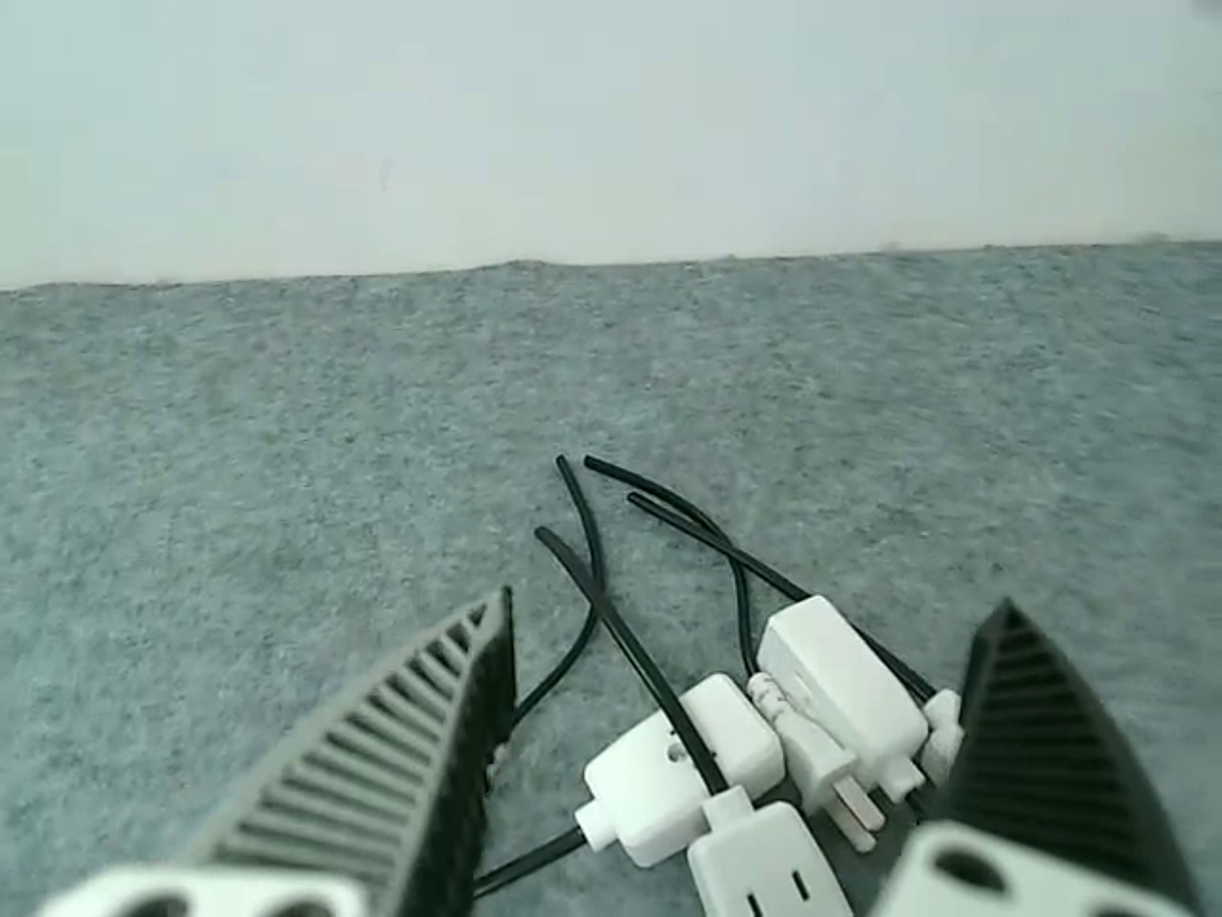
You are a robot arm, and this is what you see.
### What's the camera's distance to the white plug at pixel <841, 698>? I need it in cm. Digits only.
21.3

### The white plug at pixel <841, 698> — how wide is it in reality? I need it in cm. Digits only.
2.4

